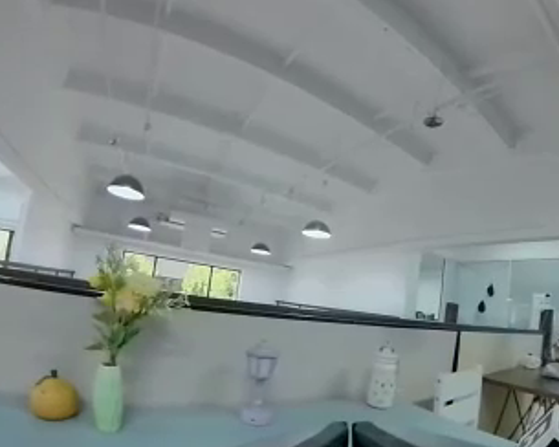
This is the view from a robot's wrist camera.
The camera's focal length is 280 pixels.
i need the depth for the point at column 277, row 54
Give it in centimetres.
326 centimeters
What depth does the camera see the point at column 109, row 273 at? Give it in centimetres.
47 centimeters
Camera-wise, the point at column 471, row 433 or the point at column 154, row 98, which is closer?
the point at column 471, row 433
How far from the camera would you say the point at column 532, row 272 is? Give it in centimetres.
349 centimeters
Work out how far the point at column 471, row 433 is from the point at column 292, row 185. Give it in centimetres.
574 centimeters
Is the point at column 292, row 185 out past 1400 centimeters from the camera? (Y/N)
N
